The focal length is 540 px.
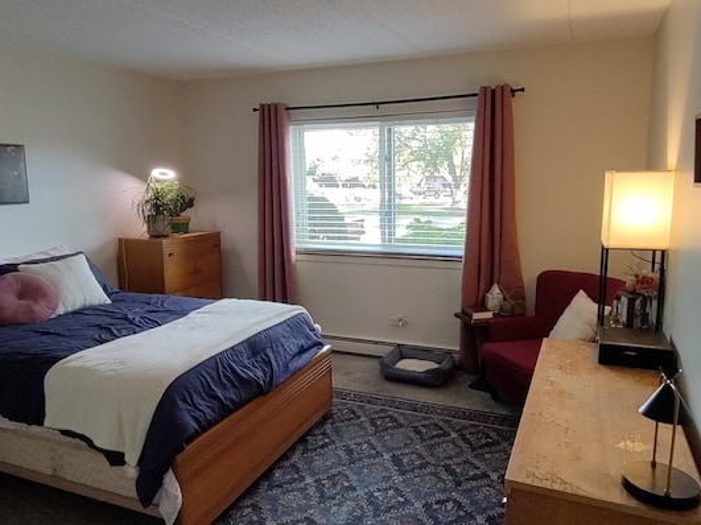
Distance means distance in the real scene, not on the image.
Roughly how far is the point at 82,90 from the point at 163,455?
3117mm

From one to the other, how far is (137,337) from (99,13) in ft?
5.67

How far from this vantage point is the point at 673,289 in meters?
2.28

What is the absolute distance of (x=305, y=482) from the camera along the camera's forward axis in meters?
2.69

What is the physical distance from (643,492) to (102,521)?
7.05 feet

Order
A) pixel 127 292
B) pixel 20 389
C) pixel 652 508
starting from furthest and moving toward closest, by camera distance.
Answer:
1. pixel 127 292
2. pixel 20 389
3. pixel 652 508

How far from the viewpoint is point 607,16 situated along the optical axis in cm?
309

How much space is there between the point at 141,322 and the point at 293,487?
1248mm

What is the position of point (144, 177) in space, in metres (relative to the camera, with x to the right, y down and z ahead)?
(-1.80, -0.74, 4.62)

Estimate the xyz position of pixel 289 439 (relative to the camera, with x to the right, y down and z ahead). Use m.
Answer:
(-0.34, 0.98, 2.95)

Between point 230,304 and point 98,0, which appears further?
point 230,304

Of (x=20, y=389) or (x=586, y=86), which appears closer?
(x=20, y=389)

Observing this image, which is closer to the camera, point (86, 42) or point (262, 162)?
point (86, 42)

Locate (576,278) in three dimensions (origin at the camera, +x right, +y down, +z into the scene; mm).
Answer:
(1485, 109, 3631)

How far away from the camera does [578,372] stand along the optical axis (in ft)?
7.36

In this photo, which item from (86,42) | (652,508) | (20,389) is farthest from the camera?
(86,42)

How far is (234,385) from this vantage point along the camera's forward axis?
249cm

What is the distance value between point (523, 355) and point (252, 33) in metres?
2.57

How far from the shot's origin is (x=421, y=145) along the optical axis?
167 inches

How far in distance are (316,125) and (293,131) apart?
22 centimetres

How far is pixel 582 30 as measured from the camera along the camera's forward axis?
3401 millimetres

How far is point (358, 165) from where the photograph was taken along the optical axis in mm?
4493

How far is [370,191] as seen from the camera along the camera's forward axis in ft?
14.7
